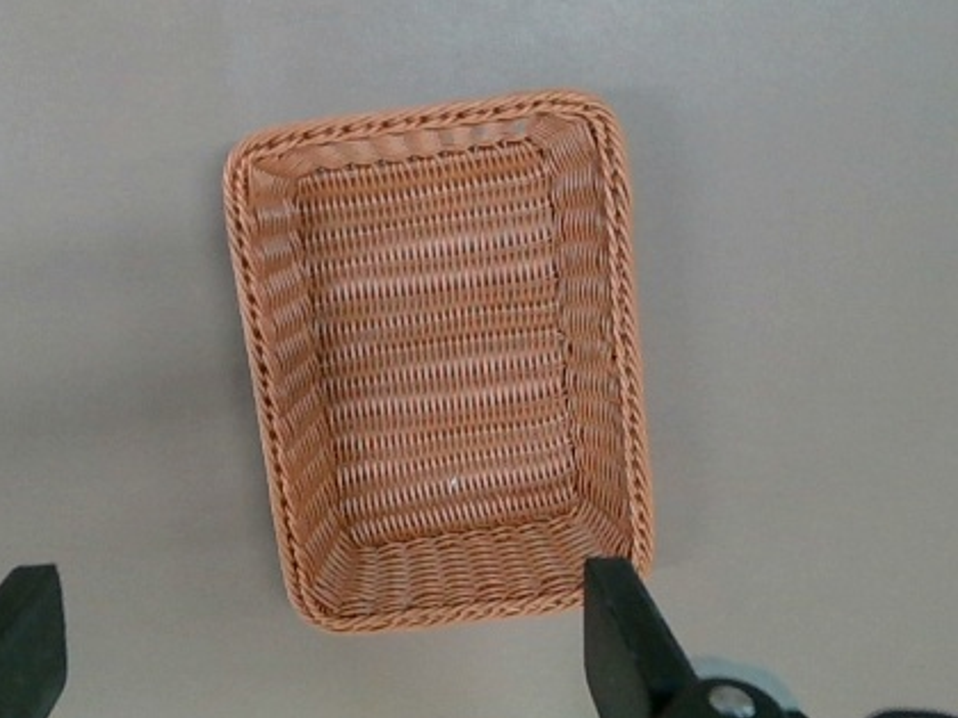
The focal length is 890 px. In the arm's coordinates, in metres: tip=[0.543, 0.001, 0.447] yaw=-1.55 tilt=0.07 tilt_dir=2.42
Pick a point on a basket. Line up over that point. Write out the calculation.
Basket: at (432, 256)
Going straight down, the gripper lands at: (392, 234)
Gap right in the image ≈ 0.027 m
Gap up in the image ≈ -0.015 m
Image right, in the arm's axes = (cos(yaw), sin(yaw)) = (cos(-1.55), sin(-1.55)) = (0.021, -1.000)
Image up, in the arm's axes = (-sin(yaw), cos(yaw)) = (1.000, 0.021)
Move = gap right * image right + gap up * image up = 0.027 * (0.021, -1.000) + (-0.015) * (1.000, 0.021) = (-0.014, -0.027) m
New position = tip + move = (0.543, 0.001) + (-0.014, -0.027) = (0.529, -0.026) m
Distance to move = sqrt((-0.014)^2 + (-0.027)^2) = 0.030 m
Lined up before moving (within 0.02 m)? 0.030 >= 0.02, so no
